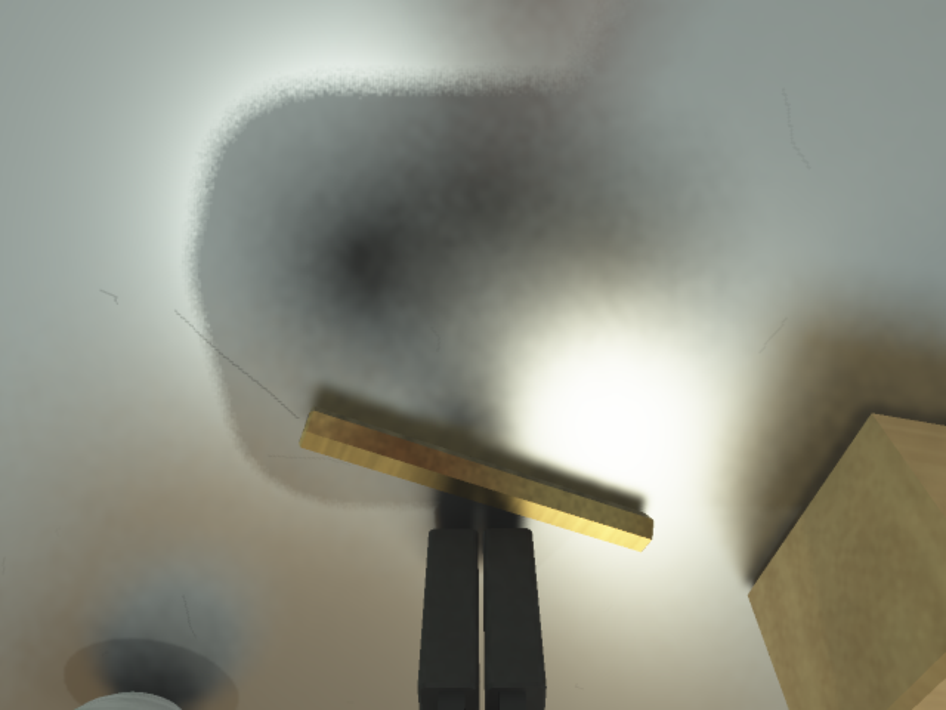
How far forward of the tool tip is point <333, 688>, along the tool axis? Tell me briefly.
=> Still 0.6 cm.
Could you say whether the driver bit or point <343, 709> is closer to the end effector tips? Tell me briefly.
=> Looks like the driver bit.
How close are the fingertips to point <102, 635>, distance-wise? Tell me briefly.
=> About 9.0 cm straight-line.
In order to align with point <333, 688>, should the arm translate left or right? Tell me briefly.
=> Left, that's it.
